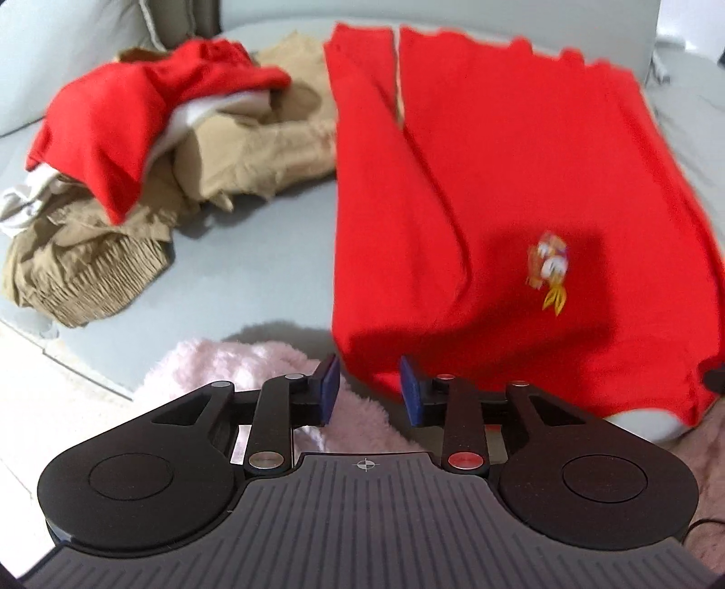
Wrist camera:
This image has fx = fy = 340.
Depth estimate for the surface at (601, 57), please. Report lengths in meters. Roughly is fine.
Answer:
It's roughly 0.37m from the lens.
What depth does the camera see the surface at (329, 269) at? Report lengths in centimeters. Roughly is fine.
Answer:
I'd estimate 23cm.
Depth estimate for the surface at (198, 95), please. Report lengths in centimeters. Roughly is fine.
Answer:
About 20cm from the camera.
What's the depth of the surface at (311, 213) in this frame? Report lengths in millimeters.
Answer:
Depth: 247mm.
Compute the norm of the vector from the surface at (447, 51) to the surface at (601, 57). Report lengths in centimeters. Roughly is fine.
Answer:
Roughly 31cm.
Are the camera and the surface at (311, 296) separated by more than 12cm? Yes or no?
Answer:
yes
